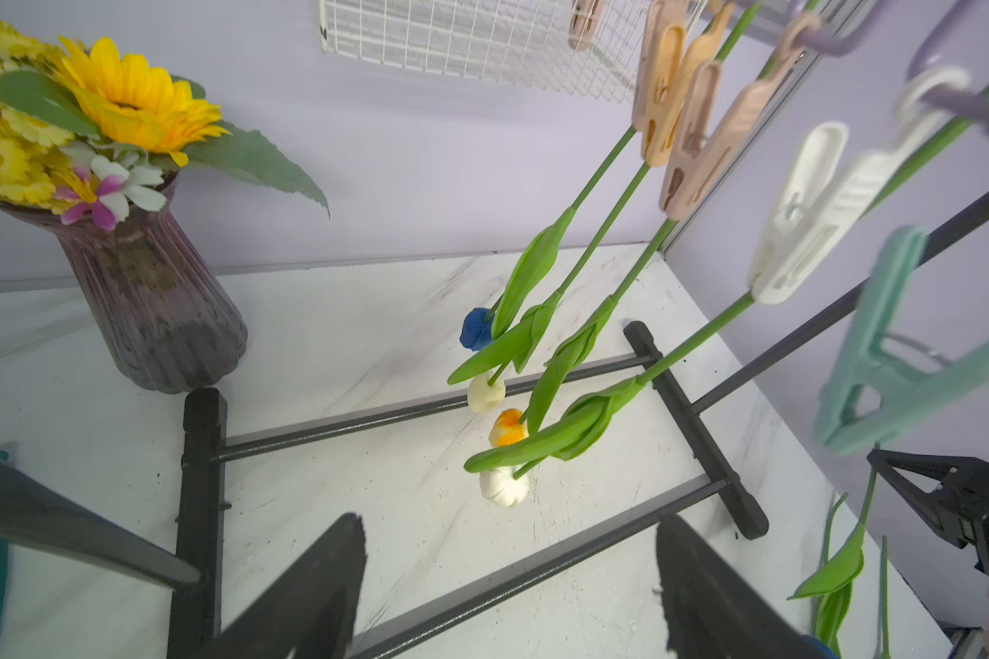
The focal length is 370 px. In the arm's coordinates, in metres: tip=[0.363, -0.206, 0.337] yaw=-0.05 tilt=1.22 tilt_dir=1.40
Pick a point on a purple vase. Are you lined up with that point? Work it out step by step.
Purple vase: pixel (162, 307)
Going straight down, the gripper lands at: (400, 635)
Gap right in the image ≈ -0.239 m
Gap up in the image ≈ 0.187 m
Image right, in the arm's axes = (cos(yaw), sin(yaw)) = (cos(-0.05), sin(-0.05)) = (0.999, -0.050)
Image up, in the arm's axes = (-sin(yaw), cos(yaw)) = (0.050, 0.999)
Move = gap right · image right + gap up · image up = -0.239 · (0.999, -0.050) + 0.187 · (0.050, 0.999) = (-0.229, 0.199) m
New position = tip + move = (0.363, -0.206) + (-0.229, 0.199) = (0.134, -0.007) m
Distance to move = √((-0.229)² + 0.199²) = 0.303 m
Lined up (within 0.02 m)? 0.303 ≥ 0.02, so no
